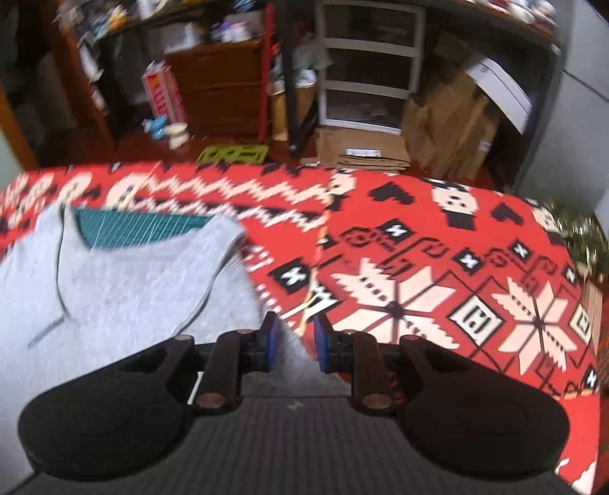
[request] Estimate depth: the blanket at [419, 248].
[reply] It's 21.5 centimeters away.
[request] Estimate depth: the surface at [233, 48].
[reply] It's 93.5 centimeters away.
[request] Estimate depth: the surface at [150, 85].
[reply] It's 126.4 centimeters away.
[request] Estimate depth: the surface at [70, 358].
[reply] It's 16.2 centimeters away.
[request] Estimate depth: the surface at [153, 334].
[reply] It's 17.2 centimeters away.
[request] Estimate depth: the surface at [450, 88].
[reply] It's 83.6 centimeters away.
